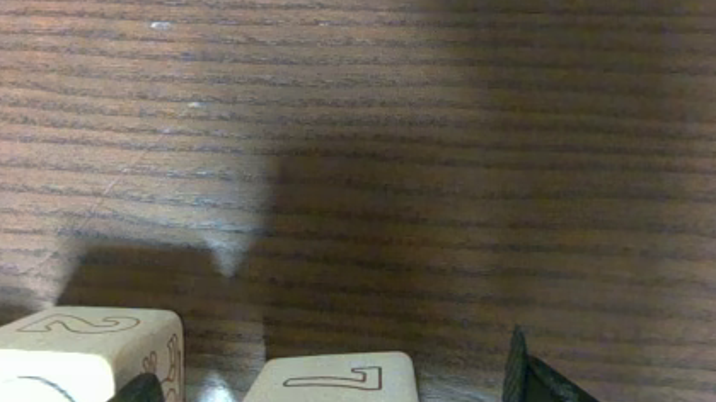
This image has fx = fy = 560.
Can you tell how far point (237,276) is from the camera? Use mm.
=> About 112 mm
is point (0,150) behind the yellow cube seen at (41,397) depth-wise
Write 1 for yes and 0 for no.
=> 1
the depth at point (525,283)? Use mm.
=> About 110 mm
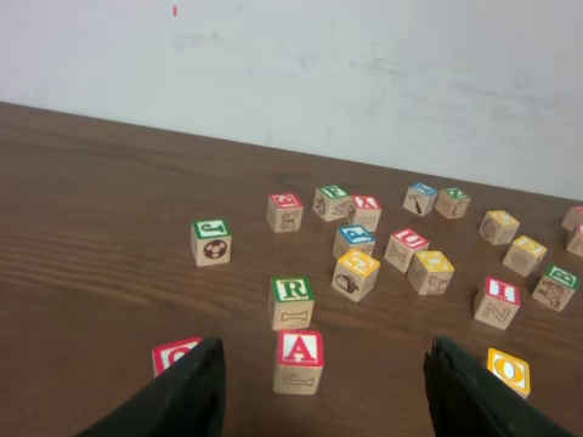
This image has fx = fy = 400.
Can you tell how far point (533,155) is from the camera? Use mm.
=> About 586 mm
is point (552,80) behind the blue-bordered cube seen at (355,238) depth-wise
Write 1 for yes and 0 for no.
=> 1
the depth at point (13,233)? Use mm.
=> About 370 mm
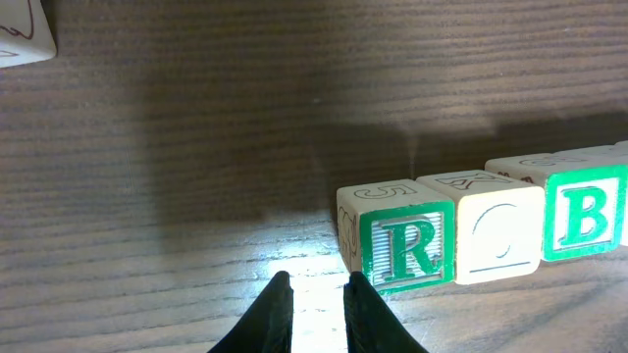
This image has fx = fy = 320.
Can you tell how far point (461,297) is from the camera? Use mm.
=> About 138 mm
the depth at point (187,115)? Use mm.
=> About 107 mm
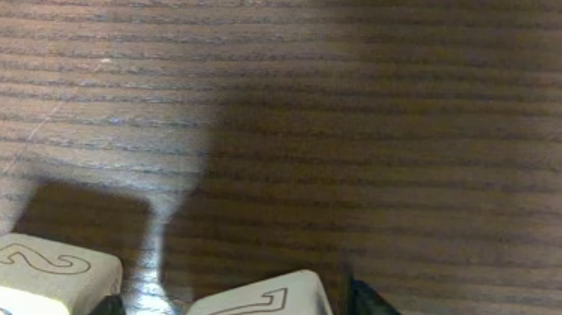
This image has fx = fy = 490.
Can you tell how far point (263,18) is from the camera? Use mm.
=> About 109 mm
the depth at point (484,81)? Use mm.
=> About 110 mm
